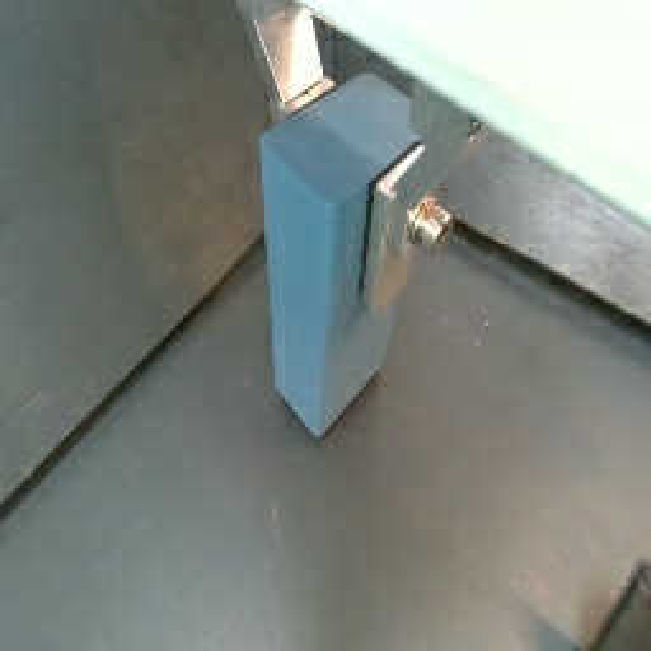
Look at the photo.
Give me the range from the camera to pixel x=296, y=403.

That's 18.9 cm.

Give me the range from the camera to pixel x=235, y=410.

That's 19.7 cm.

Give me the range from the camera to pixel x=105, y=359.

That's 19.0 cm.

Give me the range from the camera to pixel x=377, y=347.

That's 19.3 cm.

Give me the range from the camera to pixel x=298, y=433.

That's 19.2 cm.

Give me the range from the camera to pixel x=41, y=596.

That's 15.6 cm.

